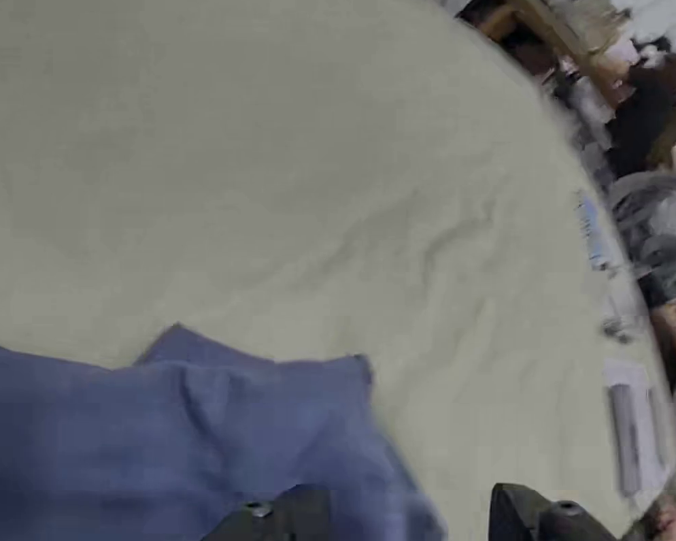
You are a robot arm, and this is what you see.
**Question:** Let me know the depth of the spot at pixel 265,83.
[A] 73.9 centimetres
[B] 41.3 centimetres
**Answer:** B

**Question:** For this image, is the spot at pixel 109,87 less than 50 centimetres away from the camera?
[A] No
[B] Yes
**Answer:** B

**Question:** What's the z-distance of the spot at pixel 79,203 from the camera?
[A] 22.8 centimetres
[B] 11.6 centimetres
[C] 88.4 centimetres
[D] 44.9 centimetres
**Answer:** A

**Question:** How much farther from the viewer is the spot at pixel 231,1 than the spot at pixel 80,188?
[A] 23.8 centimetres
[B] 15.9 centimetres
[C] 10.6 centimetres
**Answer:** A

**Question:** how far is the spot at pixel 231,1 from the spot at pixel 109,87 in real life
[A] 57.5 centimetres
[B] 15.3 centimetres
[C] 29.7 centimetres
**Answer:** C

**Question:** Which has the larger depth value, the spot at pixel 192,47 or the spot at pixel 494,22?
[A] the spot at pixel 192,47
[B] the spot at pixel 494,22
**Answer:** B

